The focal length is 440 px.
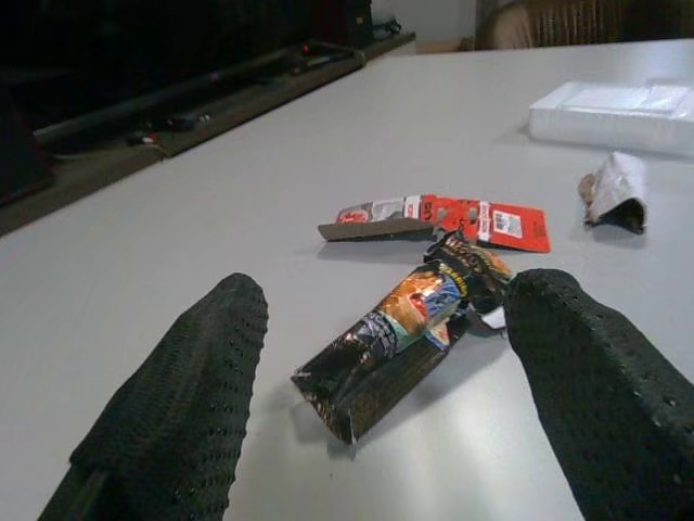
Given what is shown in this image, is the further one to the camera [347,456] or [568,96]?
[568,96]

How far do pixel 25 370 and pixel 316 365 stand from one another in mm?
191

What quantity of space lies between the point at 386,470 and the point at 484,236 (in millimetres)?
162

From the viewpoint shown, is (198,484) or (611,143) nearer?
(198,484)

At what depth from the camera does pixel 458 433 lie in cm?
18.0

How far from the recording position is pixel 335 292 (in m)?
0.270

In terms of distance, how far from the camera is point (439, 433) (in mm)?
181

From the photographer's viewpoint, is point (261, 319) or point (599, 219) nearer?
point (261, 319)

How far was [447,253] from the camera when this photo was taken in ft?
0.696

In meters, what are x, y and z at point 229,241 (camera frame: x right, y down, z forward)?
(-0.095, -0.018, 0.347)

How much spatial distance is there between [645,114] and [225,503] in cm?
41.9

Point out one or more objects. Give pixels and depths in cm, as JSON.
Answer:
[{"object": "dark snack wrapper", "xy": [403, 340], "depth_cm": 18.8}]

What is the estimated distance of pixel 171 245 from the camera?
0.358 meters

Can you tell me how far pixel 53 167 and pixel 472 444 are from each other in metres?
1.009

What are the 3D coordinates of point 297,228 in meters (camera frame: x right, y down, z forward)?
(-0.041, -0.029, 0.347)

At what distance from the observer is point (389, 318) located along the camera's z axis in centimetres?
18.7

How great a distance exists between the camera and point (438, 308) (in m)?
0.194

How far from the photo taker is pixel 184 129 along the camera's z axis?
1.016m
